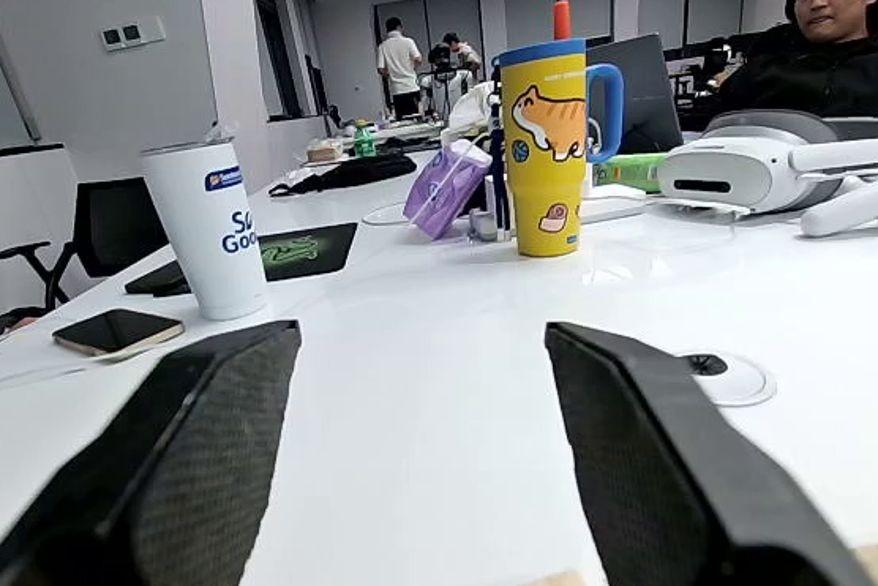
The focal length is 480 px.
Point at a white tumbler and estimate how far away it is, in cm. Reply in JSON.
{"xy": [193, 177], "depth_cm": 42.2}
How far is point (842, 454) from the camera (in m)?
0.211
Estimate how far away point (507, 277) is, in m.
0.477
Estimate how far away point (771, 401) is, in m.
0.250
